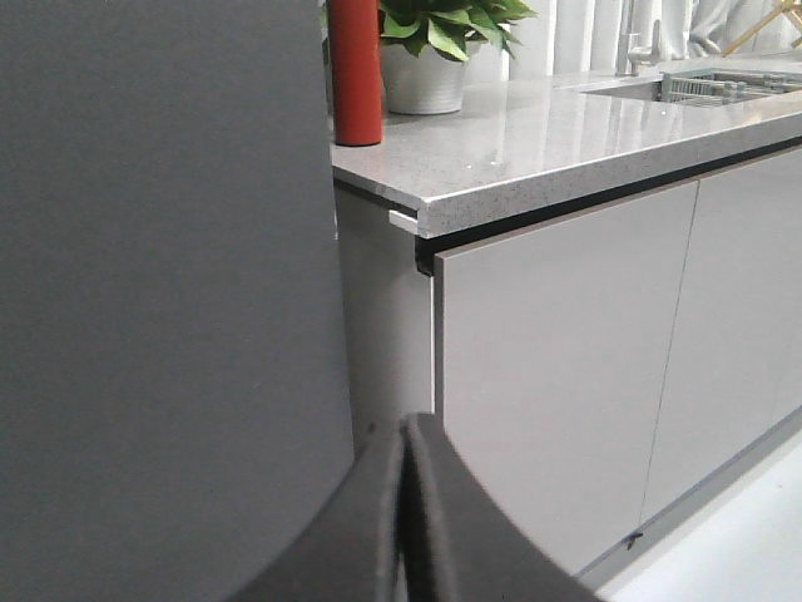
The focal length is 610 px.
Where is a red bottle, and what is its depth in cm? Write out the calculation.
Position in the image: (352, 18)
Edges: (333, 73), (379, 71)
Span in pixels = sqrt((379 - 333)^2 + (73 - 71)^2) = 46 px
Real span: about 6.4 cm
Depth = focal length * real span / span in pixels = 610 * 6.4 / 46 = 84.9 cm
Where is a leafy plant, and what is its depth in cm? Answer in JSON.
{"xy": [416, 24], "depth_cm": 96.7}
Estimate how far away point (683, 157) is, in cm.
88.0
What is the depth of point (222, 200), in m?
0.50
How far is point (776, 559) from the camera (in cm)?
135.4
